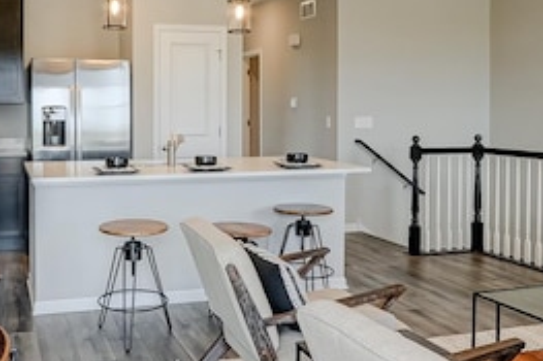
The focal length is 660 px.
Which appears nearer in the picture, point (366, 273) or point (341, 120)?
point (366, 273)

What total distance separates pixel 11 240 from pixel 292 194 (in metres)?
2.87

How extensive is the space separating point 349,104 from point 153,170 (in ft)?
10.9

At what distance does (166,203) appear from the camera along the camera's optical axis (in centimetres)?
466

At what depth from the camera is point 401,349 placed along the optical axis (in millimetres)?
1500

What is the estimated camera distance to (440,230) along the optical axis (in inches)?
281

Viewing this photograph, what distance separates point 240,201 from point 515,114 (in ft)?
13.5

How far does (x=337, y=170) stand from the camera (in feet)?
16.5

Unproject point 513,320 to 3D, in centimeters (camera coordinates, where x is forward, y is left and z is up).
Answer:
(460, -147, -85)

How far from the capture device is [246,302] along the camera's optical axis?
247cm

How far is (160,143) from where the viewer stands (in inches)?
257

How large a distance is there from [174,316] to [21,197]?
8.33 feet

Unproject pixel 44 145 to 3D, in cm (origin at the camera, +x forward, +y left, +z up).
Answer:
(604, 215, 33)

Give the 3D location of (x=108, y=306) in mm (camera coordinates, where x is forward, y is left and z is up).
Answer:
(4401, 1092, -826)

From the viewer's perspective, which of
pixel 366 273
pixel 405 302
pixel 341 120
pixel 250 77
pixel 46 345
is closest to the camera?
pixel 46 345

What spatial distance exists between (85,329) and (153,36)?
3190 millimetres

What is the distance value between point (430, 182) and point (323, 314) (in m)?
5.64

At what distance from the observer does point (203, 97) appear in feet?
21.8

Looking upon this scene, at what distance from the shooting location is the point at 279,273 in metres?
2.62

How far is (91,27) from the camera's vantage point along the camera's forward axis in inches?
271

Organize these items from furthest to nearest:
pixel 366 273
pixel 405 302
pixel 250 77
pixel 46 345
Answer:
pixel 250 77, pixel 366 273, pixel 405 302, pixel 46 345

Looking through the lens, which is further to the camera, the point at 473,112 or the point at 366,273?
the point at 473,112

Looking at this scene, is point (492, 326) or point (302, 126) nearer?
point (492, 326)
